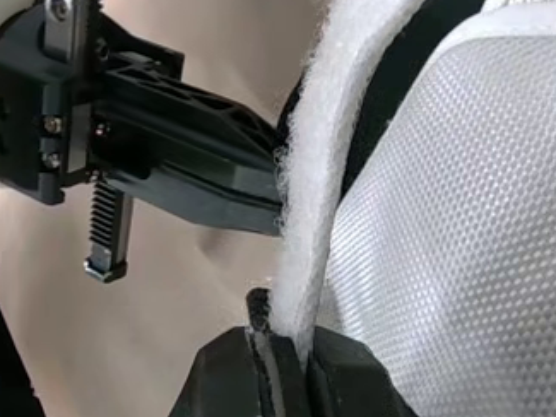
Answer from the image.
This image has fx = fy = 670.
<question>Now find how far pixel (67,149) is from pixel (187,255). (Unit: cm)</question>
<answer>I'd say 7.8 cm.</answer>
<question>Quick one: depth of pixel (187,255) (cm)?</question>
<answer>24.1 cm.</answer>
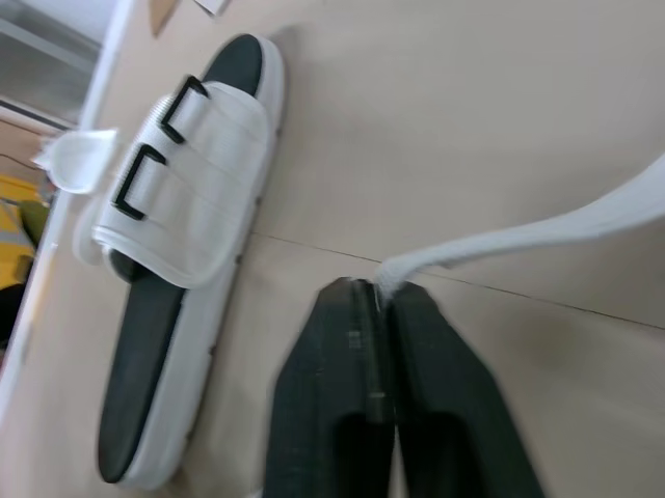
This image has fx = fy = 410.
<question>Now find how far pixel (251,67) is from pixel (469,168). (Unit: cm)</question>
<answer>I'd say 14.6 cm.</answer>
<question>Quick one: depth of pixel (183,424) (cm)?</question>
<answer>19.8 cm.</answer>
